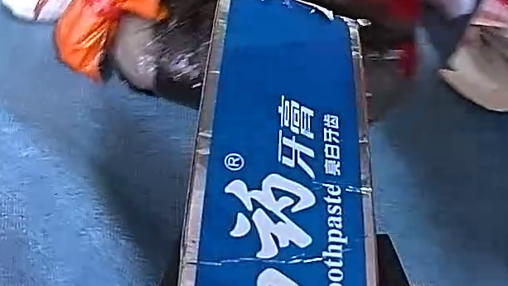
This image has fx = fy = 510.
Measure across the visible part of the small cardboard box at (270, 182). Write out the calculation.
Actual span ≈ 3.9 cm
Edge pixels: (190, 182), (370, 182)
Span in pixels = 370 - 190 = 180 px
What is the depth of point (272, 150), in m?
0.11
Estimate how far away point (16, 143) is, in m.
0.19
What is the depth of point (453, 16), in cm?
28.2
